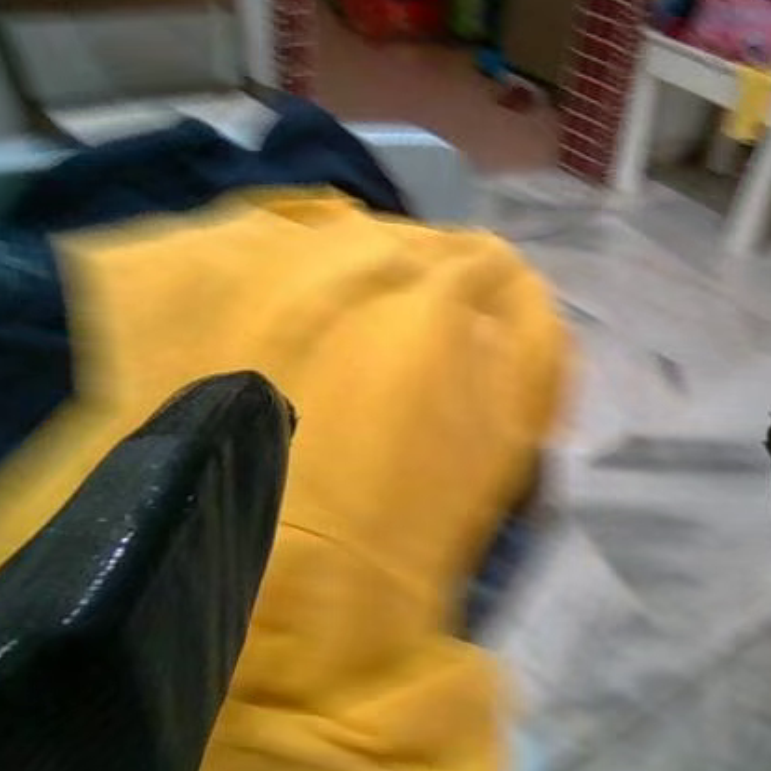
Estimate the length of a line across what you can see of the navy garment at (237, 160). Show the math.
Physical size ≈ 18.9 cm
Endpoints: (44, 171), (370, 154)
Apparent size = √((370 − 44)² + (171 − 154)²) = 326 px
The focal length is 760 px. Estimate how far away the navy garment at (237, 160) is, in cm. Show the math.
Depth = focal length × physical size ÷ apparent size = 760 × 18.9 ÷ 326 = 44.1 cm
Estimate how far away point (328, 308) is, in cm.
25.7
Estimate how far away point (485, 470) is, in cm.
26.5
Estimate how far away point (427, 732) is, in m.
0.220
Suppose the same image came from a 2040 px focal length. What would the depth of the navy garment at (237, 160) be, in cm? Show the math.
Depth = focal length × physical size ÷ apparent size = 2040 × 18.9 ÷ 326 = 118.3 cm
